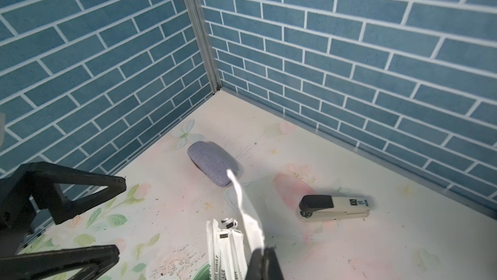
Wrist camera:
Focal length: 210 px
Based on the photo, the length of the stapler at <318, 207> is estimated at 0.151 m.
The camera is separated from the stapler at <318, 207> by 0.431 m.
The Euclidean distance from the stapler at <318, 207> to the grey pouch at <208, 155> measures 0.298 m.
